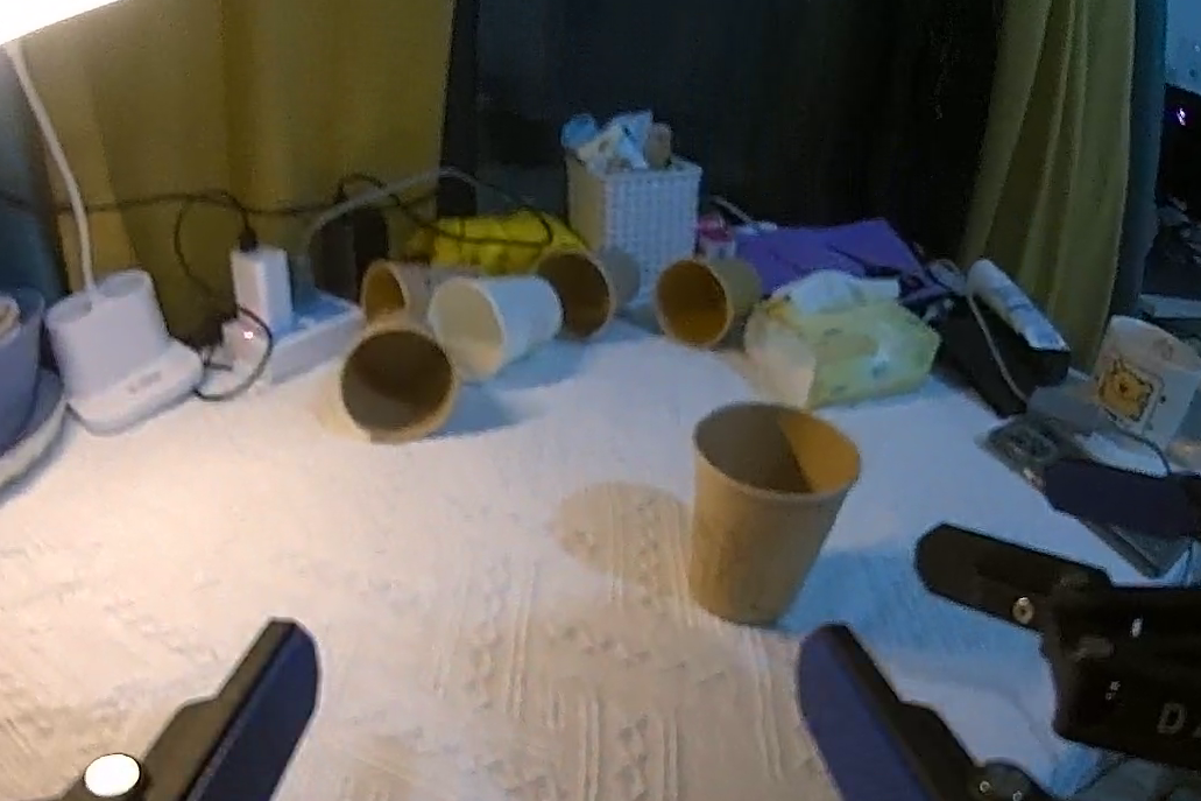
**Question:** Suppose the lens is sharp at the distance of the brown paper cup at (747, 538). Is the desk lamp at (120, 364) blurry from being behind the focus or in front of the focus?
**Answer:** behind the focus

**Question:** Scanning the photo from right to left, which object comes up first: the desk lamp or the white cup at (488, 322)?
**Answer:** the white cup

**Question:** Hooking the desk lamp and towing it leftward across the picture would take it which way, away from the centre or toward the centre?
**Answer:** away from the centre

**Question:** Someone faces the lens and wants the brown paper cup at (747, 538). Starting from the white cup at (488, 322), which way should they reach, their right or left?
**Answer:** left

